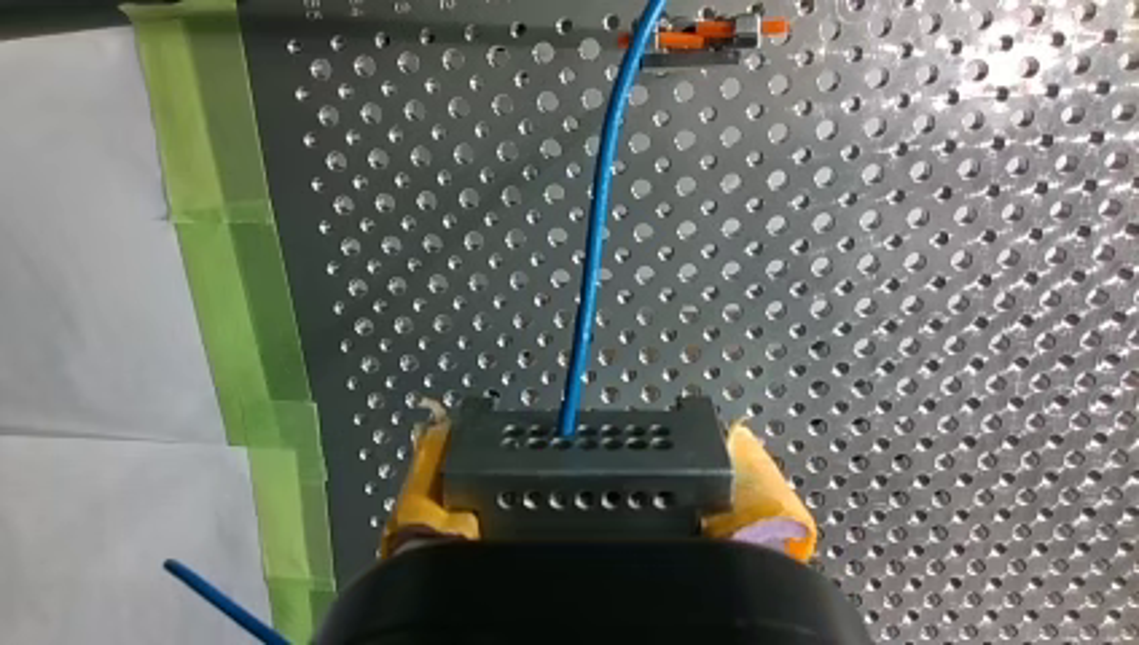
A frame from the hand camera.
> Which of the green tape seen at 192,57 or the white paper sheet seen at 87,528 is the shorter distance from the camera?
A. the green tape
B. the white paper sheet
A
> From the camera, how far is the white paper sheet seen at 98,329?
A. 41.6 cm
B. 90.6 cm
A
